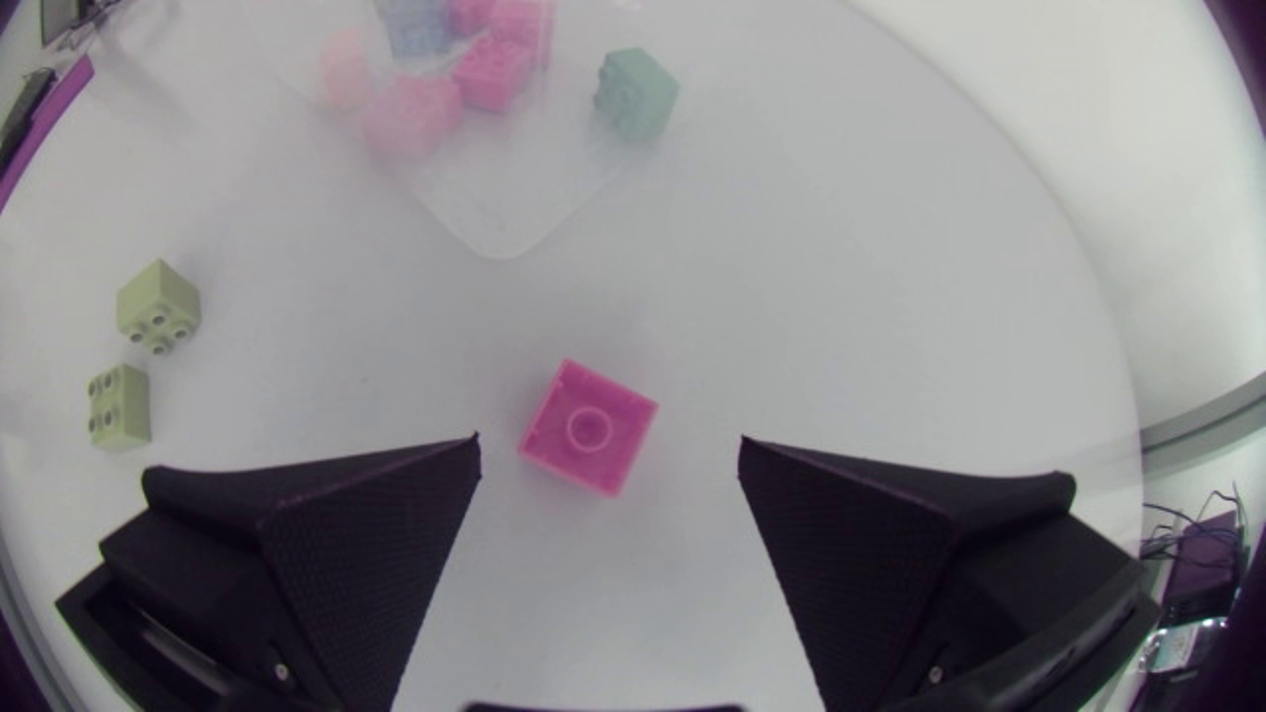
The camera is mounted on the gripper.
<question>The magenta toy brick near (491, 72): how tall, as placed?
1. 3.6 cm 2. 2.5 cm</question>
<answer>2</answer>
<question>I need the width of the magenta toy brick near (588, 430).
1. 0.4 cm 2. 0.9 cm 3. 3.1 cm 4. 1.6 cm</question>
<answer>3</answer>
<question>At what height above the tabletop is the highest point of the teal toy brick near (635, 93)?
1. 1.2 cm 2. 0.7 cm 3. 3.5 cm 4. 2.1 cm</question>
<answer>3</answer>
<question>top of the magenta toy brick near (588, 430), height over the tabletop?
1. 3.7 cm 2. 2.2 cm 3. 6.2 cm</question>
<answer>2</answer>
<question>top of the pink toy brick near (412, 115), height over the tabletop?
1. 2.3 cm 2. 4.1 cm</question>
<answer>1</answer>
